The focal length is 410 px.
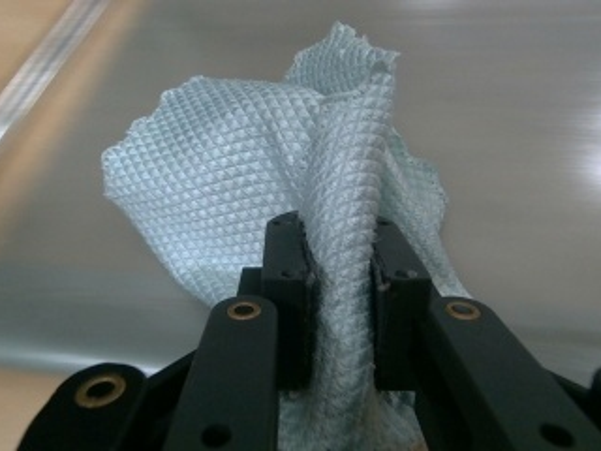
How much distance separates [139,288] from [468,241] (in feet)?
0.339

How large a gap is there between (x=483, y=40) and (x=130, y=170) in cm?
16.0

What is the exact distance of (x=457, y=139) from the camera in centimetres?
14.9

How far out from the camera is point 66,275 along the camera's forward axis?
0.135 m

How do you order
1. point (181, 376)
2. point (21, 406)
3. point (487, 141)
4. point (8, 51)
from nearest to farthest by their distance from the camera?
point (181, 376), point (21, 406), point (487, 141), point (8, 51)

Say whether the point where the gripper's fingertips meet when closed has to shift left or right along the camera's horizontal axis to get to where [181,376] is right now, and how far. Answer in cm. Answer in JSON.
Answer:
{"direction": "left", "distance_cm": 2.7}

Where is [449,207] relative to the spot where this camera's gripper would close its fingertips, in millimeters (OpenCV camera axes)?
(39, -12, 16)

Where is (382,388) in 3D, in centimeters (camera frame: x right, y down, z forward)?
(1.5, 3.1, 7.7)

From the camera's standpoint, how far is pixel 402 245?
83mm

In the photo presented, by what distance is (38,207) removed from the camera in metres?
0.154

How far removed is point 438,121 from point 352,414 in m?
0.117

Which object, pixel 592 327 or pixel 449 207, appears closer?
pixel 592 327

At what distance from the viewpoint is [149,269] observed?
0.438ft

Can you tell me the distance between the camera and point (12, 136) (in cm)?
18.1

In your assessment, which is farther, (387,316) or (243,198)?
(243,198)

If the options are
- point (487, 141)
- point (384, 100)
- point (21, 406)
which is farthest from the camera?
point (487, 141)

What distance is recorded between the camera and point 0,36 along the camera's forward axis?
9.16 inches

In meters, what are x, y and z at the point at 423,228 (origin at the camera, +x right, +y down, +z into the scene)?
(0.030, 0.001, 0.100)

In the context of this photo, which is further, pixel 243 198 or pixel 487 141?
pixel 487 141

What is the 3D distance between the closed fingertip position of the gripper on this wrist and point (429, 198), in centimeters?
3.1

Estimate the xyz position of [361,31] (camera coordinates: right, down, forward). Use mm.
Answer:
(29, -93, 194)

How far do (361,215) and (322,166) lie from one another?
14 millimetres

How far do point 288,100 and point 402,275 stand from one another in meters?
0.050

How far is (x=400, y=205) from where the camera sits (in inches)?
3.92

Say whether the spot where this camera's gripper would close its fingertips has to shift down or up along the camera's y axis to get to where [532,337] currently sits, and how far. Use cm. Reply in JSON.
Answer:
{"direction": "down", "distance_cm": 2.3}

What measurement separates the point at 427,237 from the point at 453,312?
3.2cm

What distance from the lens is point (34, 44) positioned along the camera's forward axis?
0.223m
